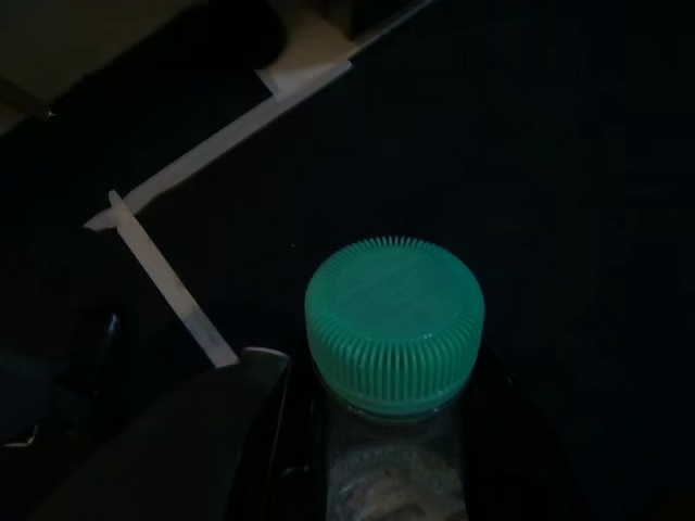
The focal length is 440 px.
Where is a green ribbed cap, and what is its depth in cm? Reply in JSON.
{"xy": [394, 306], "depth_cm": 6.9}
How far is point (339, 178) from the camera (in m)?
0.599
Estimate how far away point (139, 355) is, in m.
0.587
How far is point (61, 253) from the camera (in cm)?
59.5
